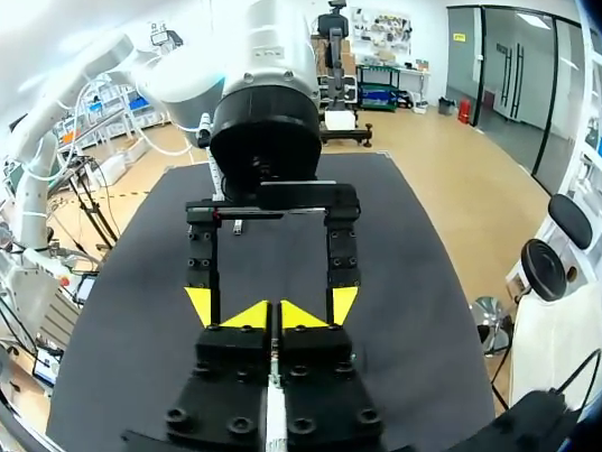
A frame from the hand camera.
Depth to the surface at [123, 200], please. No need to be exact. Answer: About 77 in.
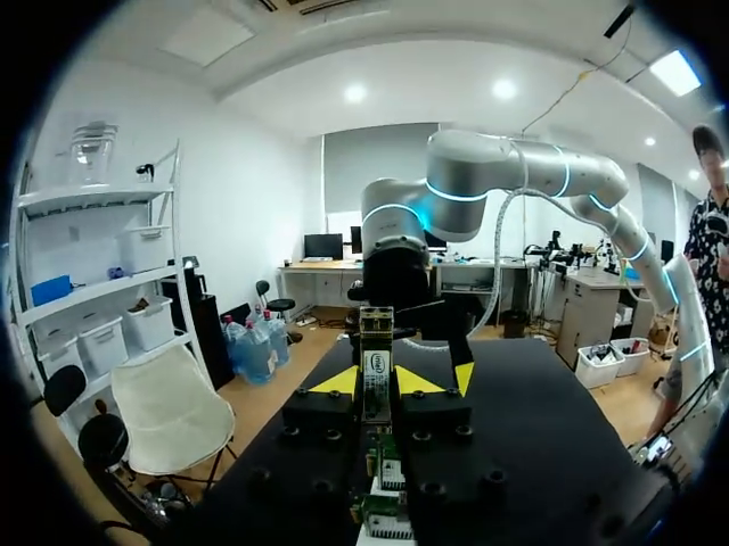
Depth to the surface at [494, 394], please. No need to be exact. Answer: About 17 in.
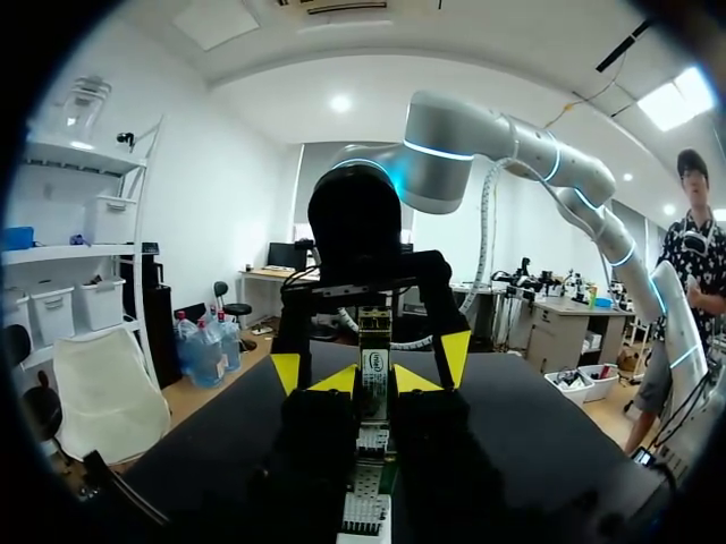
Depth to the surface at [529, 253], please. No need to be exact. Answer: About 104 in.
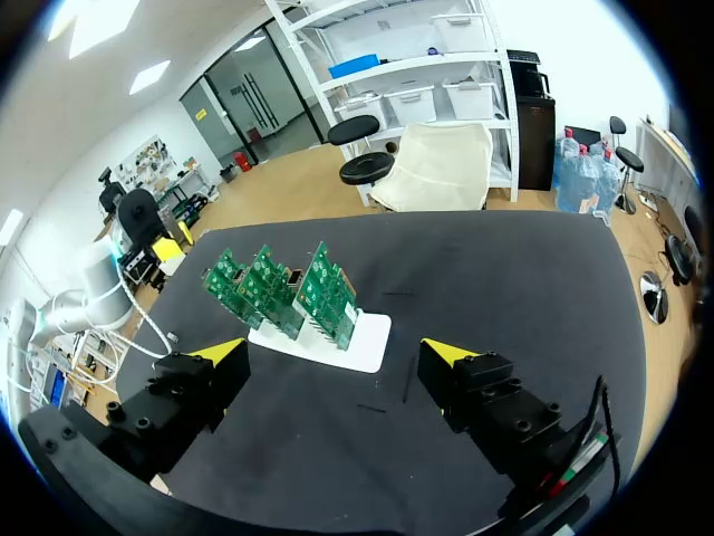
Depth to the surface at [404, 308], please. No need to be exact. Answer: About 12 in.
